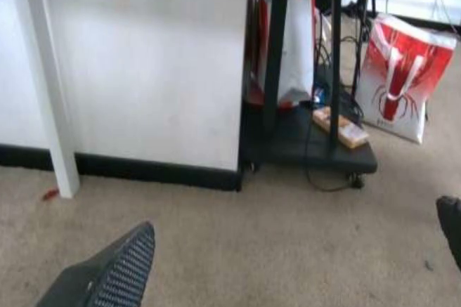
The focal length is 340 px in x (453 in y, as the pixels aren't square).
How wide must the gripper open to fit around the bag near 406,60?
25.8 centimetres.

